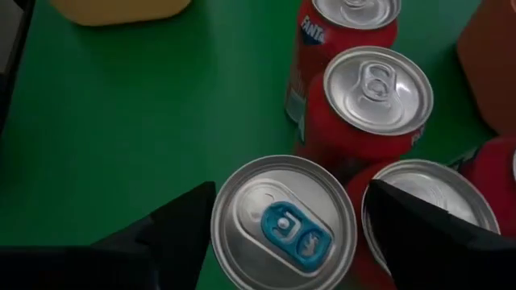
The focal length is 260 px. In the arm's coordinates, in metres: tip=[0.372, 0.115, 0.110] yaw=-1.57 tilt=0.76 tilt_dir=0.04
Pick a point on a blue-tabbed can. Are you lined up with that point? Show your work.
Blue-tabbed can: at (284, 223)
Spot straight below the gripper: (285, 191)
Offset right in the picture ≈ -0.002 m
Offset up in the picture ≈ -0.015 m
Picture right, in the arm's axes = (cos(yaw), sin(yaw)) = (cos(-1.57), sin(-1.57)) = (0.001, -1.000)
Picture up, in the arm's axes = (-sin(yaw), cos(yaw)) = (1.000, 0.001)
Move = offset right · picture right + offset up · picture up = -0.002 · (0.001, -1.000) + (-0.015) · (1.000, 0.001) = (-0.015, 0.002) m
Goal = tip + move = (0.372, 0.115) + (-0.015, 0.002) = (0.357, 0.117) m
Distance to move = √((-0.015)² + 0.002²) = 0.015 m
Lined up (within 0.02 m)? 0.015 < 0.02, so yes
